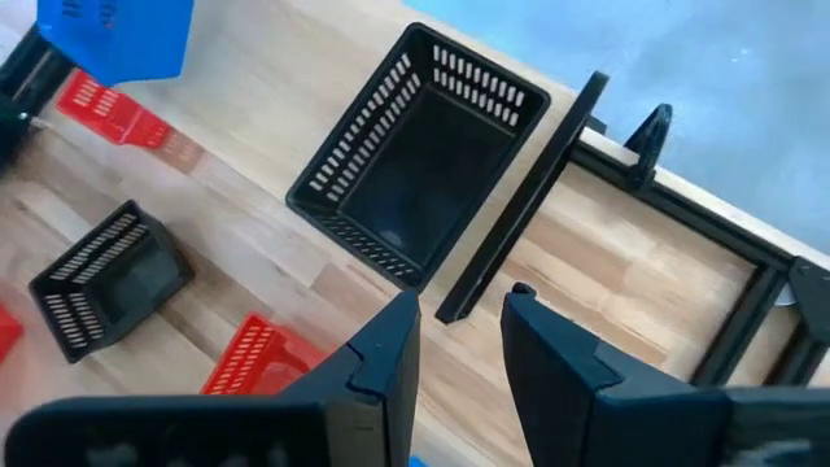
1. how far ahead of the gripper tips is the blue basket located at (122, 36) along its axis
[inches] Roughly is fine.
10
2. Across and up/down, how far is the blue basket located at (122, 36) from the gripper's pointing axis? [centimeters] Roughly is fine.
24 left and 9 up
